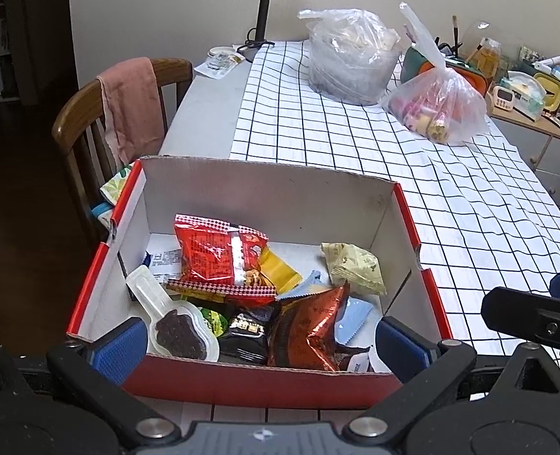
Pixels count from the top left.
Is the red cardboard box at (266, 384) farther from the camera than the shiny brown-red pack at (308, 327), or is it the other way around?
the shiny brown-red pack
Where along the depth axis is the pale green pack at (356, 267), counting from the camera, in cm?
35.9 cm
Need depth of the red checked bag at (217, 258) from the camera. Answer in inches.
12.7 in
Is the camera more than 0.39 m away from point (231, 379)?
nope
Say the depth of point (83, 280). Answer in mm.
1176 mm
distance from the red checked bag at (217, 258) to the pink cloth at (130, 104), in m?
0.599 m
